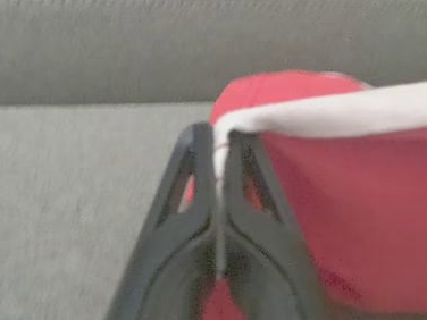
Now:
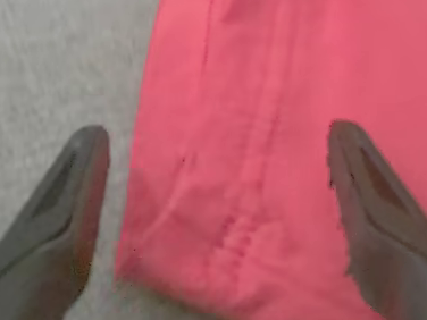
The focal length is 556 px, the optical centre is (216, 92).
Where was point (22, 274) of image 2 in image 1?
on the gripper
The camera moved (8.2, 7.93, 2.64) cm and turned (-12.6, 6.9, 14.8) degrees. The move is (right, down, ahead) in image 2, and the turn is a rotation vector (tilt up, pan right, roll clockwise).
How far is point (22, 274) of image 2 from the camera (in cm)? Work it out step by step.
Match in image 1: it moves with the camera, so can't triangulate
Depth by eye ≈ 7.2 cm
